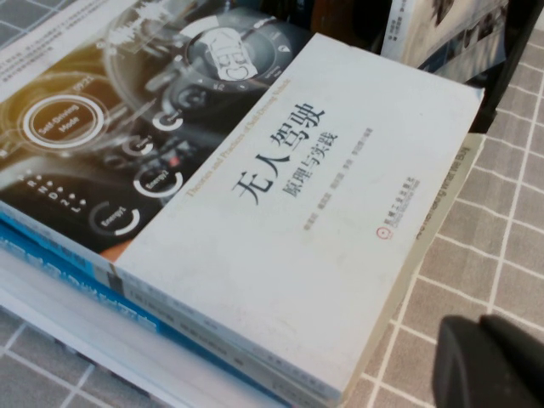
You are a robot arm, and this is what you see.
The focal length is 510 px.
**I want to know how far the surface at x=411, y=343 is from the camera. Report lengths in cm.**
Maybe 30.6 centimetres.

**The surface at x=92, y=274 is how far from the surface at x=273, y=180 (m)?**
Estimated: 0.093 metres.

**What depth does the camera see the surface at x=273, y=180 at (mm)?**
Close to 241 millimetres.

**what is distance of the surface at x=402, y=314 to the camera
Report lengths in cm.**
Around 31.8 centimetres.

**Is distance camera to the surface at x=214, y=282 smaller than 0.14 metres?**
No.

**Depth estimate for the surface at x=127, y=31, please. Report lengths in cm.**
Estimated at 29.9 centimetres.

